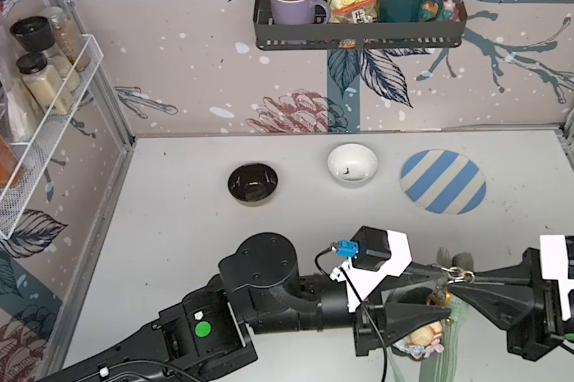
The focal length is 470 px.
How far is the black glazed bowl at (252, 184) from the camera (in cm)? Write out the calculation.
Opposite edges: (227, 184), (278, 184)
Physical span ≈ 11.5 cm
Span in pixels = 278 - 227 = 51 px
Depth = focal length * physical span / span in pixels = 470 * 11.5 / 51 = 106.0 cm
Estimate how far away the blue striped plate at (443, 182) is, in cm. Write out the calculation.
Opposite edges: (400, 182), (486, 182)
Physical span ≈ 20.6 cm
Span in pixels = 486 - 400 = 86 px
Depth = focal length * physical span / span in pixels = 470 * 20.6 / 86 = 112.6 cm
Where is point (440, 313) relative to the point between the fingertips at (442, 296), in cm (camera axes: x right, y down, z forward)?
-0.8, 1.2, -2.3
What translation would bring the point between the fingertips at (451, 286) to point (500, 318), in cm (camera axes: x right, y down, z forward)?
5.3, 3.4, 0.1
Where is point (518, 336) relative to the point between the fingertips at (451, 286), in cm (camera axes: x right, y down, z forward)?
6.6, 4.8, -1.2
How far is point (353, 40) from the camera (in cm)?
88.5
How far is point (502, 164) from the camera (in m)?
1.176
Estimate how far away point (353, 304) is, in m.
0.470
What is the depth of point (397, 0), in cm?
81.9
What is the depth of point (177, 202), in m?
1.085
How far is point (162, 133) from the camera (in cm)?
126.1
